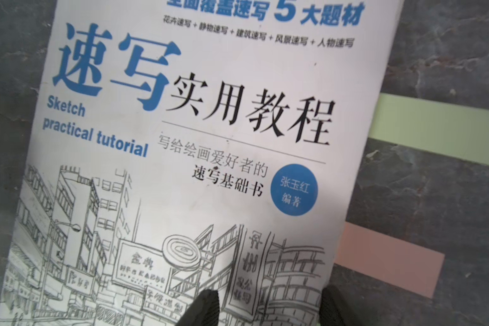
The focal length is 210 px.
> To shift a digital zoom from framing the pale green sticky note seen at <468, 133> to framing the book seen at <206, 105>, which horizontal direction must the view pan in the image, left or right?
Left.
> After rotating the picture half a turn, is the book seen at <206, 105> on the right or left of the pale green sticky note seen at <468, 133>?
Right.
